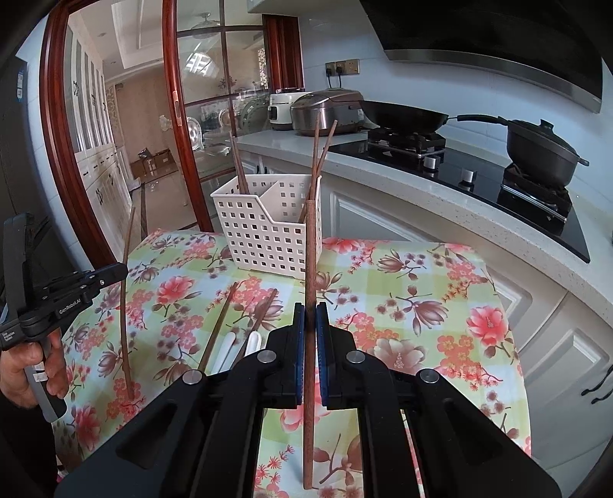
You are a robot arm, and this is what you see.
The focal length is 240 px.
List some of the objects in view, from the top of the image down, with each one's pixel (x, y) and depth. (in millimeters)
1. brown rice cooker: [343, 105]; 853 mm
2. white rice cooker: [279, 116]; 1114 mm
3. black wok: [402, 119]; 570 mm
4. cardboard box: [164, 158]; 4529 mm
5. cardboard box: [137, 167]; 4097 mm
6. white plastic basket: [262, 230]; 335 mm
7. white spoon: [229, 339]; 290 mm
8. white spoon: [254, 339]; 281 mm

